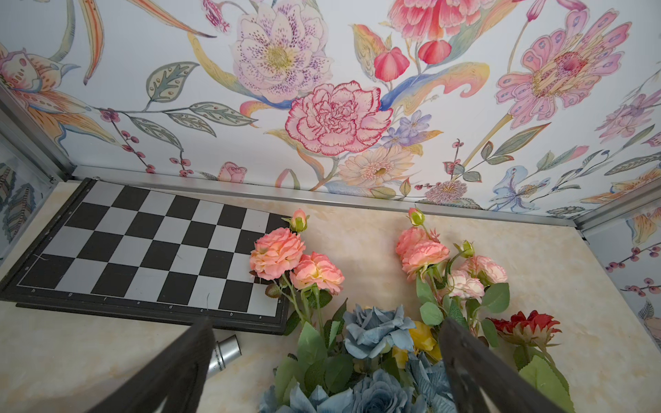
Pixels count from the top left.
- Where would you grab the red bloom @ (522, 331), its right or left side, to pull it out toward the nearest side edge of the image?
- Right.
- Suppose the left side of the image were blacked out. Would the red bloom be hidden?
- No.
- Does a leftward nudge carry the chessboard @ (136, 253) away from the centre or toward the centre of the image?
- Away from the centre.
